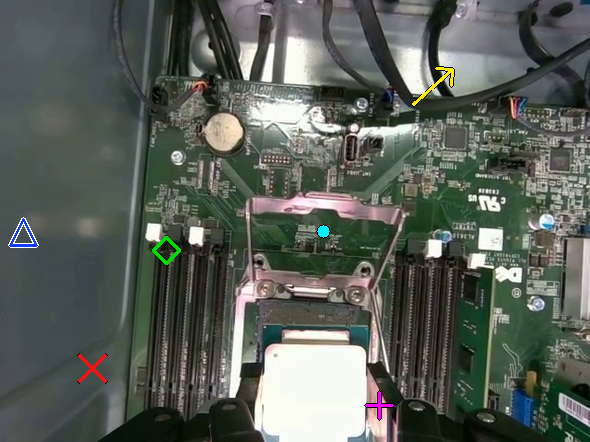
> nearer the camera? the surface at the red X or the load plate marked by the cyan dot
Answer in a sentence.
Of the surface at the red X and the load plate marked by the cyan dot, the camera is closer to the surface at the red X.
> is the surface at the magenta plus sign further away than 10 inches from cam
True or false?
False.
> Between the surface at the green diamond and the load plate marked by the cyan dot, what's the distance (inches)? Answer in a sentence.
As the crow flies, the surface at the green diamond to the load plate marked by the cyan dot is 3.2 inches.
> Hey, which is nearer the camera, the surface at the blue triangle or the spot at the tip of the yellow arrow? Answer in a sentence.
In this photo, of the surface at the blue triangle and the spot at the tip of the yellow arrow, the one closer to the camera is the surface at the blue triangle.
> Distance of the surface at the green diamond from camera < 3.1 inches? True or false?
False.
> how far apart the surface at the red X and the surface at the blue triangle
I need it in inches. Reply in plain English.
Straight-line distance, the surface at the red X to the surface at the blue triangle: 3.1 inches.
